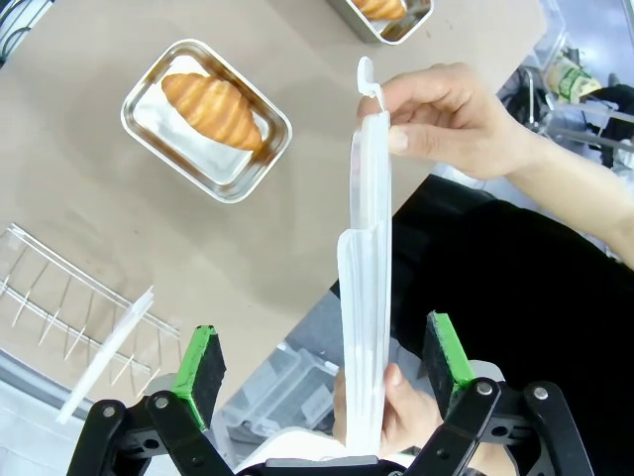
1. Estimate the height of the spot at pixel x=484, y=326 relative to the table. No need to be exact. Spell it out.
nineteen centimetres
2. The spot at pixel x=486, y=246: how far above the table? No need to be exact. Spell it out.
ten centimetres
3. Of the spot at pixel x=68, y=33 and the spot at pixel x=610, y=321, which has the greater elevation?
the spot at pixel x=610, y=321
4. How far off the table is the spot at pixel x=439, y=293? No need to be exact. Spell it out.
seven centimetres
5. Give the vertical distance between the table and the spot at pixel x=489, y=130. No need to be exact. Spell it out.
thirty centimetres
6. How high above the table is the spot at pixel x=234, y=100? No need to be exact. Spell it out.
four centimetres
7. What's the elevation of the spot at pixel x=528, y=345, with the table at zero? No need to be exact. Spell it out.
twenty-eight centimetres
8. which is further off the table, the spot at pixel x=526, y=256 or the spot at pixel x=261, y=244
the spot at pixel x=526, y=256
